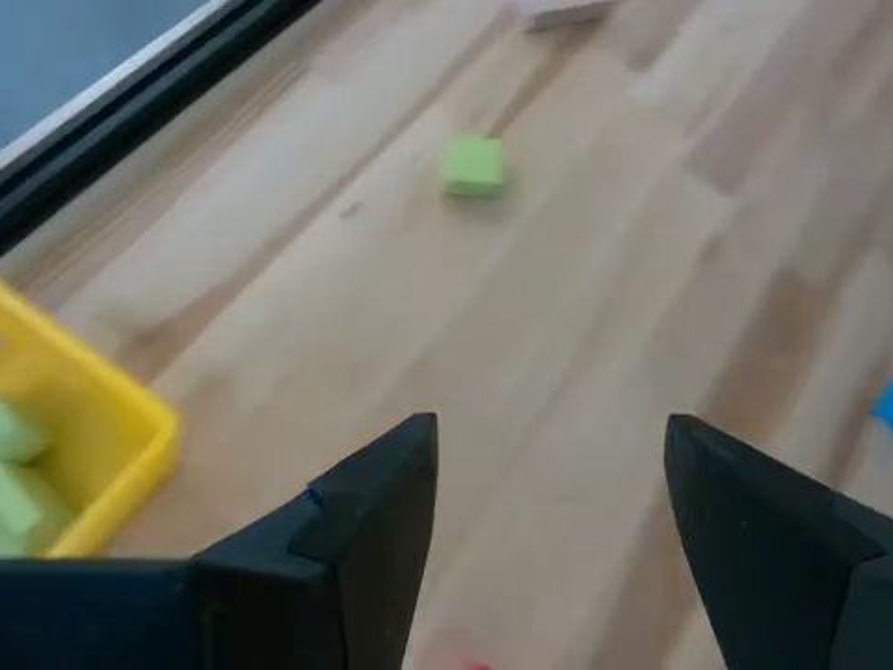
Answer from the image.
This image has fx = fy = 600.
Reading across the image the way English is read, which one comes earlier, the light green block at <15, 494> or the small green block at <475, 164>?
The light green block
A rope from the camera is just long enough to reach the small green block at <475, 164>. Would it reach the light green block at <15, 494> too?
Yes
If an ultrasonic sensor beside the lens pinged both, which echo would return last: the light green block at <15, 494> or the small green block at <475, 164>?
The small green block
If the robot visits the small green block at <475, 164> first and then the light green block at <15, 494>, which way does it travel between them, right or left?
Left
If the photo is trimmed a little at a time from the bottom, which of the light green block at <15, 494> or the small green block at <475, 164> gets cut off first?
The light green block
